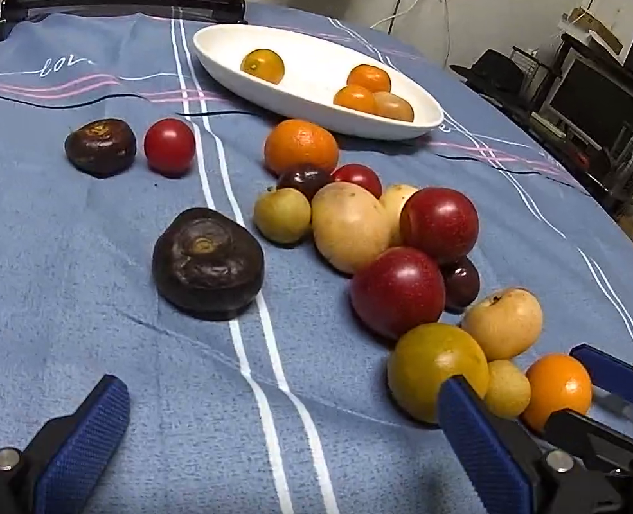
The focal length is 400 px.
Where in the image can you see a white plate?
[320, 110]
camera to the big dark fruit near [208, 270] distance pls
(in inches) Digits only.
5.7
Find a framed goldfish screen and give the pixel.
framed goldfish screen not visible
At which pixel can you see a monitor, and how far away, in inches?
[597, 97], 47.4 inches
What's the camera's distance to pixel [106, 209] (inches)? Digits only.
6.8
What is the true 3D distance from pixel [362, 45] to pixel [578, 381] (inches)? Digits only.
23.6
